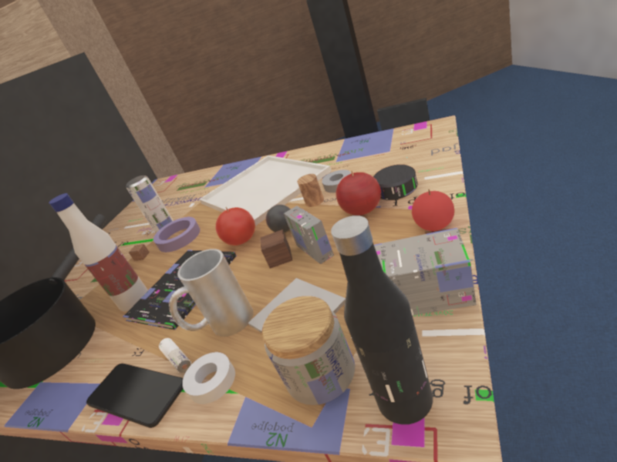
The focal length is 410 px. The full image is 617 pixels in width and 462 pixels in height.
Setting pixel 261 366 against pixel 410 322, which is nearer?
pixel 410 322

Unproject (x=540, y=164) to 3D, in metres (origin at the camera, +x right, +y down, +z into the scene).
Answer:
(1.250, -0.360, 2.197)

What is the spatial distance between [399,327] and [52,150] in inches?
40.37

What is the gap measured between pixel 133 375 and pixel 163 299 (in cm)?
15.9

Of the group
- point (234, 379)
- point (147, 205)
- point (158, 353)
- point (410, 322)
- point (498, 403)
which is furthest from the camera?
point (498, 403)

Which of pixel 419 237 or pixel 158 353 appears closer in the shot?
pixel 419 237

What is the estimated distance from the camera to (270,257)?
2.317 ft

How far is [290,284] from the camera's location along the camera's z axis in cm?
65.3

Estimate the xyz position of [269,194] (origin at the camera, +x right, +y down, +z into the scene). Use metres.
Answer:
(-0.092, -0.087, 0.964)

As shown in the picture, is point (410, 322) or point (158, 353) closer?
point (410, 322)

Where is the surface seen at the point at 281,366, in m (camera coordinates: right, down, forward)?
(-0.029, 0.144, 0.434)

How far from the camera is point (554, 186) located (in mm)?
2001

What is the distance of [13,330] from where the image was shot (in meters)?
0.751

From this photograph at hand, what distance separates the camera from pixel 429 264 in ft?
1.608

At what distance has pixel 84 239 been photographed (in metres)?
0.677

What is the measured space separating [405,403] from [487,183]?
205.4 centimetres

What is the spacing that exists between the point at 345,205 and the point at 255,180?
39.2cm

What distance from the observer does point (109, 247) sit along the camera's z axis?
0.702m

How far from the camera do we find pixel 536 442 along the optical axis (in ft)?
3.668

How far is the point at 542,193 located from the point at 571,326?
0.839 metres

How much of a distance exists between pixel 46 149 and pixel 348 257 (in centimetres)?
99.0

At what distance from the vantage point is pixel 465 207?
68.5 cm

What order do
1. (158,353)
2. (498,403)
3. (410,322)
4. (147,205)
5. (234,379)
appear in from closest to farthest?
(410,322) < (234,379) < (158,353) < (147,205) < (498,403)
